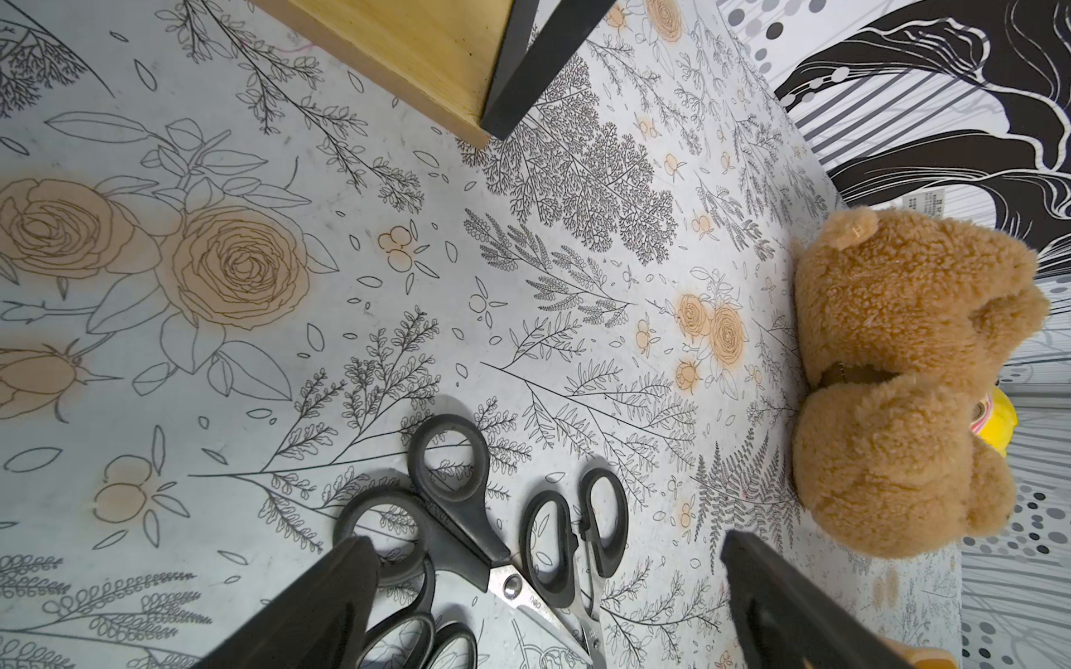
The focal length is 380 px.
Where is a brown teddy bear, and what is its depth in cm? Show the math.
Position in the image: (920, 300)
Opposite edges: (875, 555), (934, 219)
Size in pixels = √((934 - 875)² + (555 - 219)²) = 341 px
Physical size ≈ 21.7 cm
Distance from the camera = focal length · physical size / size in pixels = 380 · 21.7 / 341 = 24.2 cm
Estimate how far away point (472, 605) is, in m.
0.160
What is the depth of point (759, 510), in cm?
28.2
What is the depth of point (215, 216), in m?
0.124
